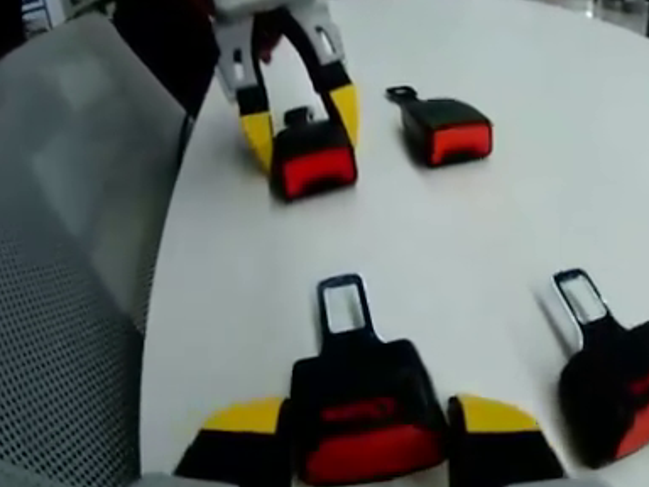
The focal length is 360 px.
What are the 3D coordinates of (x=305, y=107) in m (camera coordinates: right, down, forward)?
(-0.021, -0.135, 0.336)

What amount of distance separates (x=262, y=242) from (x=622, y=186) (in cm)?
24.9

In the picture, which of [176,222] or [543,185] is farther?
[176,222]

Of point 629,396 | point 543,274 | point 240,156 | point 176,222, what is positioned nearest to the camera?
point 629,396

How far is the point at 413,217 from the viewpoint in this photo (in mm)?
199

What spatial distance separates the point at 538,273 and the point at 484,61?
373mm

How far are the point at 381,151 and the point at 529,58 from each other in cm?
35.2

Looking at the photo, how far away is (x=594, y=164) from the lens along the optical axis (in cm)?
20.7

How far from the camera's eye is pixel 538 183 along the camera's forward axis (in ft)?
0.66

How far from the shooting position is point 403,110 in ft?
0.85

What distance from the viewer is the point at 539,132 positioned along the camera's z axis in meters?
0.25

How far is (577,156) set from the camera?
0.22 metres

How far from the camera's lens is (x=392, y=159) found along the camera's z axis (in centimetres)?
24.7

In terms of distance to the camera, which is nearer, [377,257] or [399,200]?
[377,257]

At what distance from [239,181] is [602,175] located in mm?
273

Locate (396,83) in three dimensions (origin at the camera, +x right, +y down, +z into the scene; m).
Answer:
(0.077, -0.179, 0.365)

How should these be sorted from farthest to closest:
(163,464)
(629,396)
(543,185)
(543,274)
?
(543,185) > (543,274) > (163,464) > (629,396)

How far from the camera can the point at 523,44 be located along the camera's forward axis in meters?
0.46

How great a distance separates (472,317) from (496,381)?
0.03m

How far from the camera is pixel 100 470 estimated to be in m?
0.12

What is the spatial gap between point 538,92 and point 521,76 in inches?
1.99

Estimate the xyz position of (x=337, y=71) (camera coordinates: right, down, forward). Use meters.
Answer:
(0.007, -0.129, 0.246)

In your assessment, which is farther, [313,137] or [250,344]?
[313,137]
